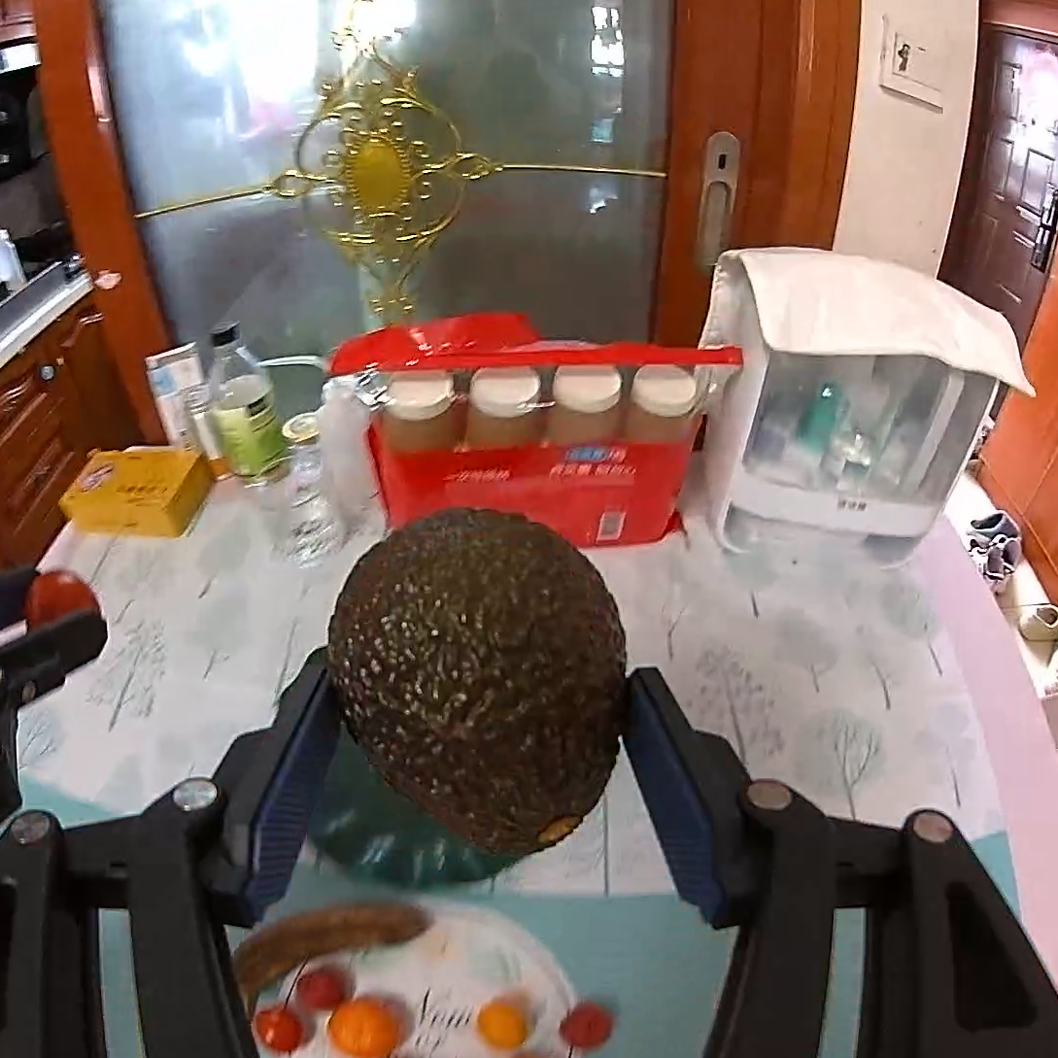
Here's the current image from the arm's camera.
If a report wrongly lists one of the dark avocado or the yellow box at (x=151, y=491) as the larger, which one does it list?
1: the yellow box
2: the dark avocado
2
Working up from the photo's lower edge, would the dark avocado be met sooner than the yellow stickered fruit at (x=502, y=1021)?
1: yes
2: no
2
For someone behind the camera facing the same way, is the yellow box at (x=151, y=491) on their right-hand side?
1: yes
2: no
2
Comparing closeness to the camera, which of these claims is accurate: the yellow stickered fruit at (x=502, y=1021) is nearer or the dark avocado is nearer?
1: the yellow stickered fruit is nearer
2: the dark avocado is nearer
2
Someone mistakenly called the smaller of these two the bigger one. Which did they call bigger, the dark avocado or the yellow box at (x=151, y=491)?
1: the dark avocado
2: the yellow box
1
Which would a tape measure from the camera show a bigger reading for, the dark avocado or the yellow stickered fruit at (x=502, y=1021)?
1: the yellow stickered fruit
2: the dark avocado
1
